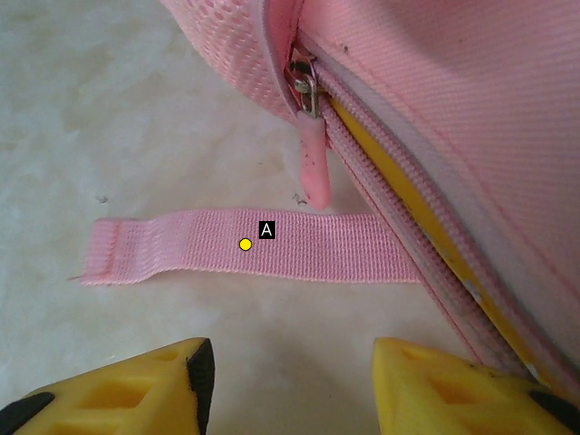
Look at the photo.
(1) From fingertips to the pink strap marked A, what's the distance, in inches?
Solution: 1.9
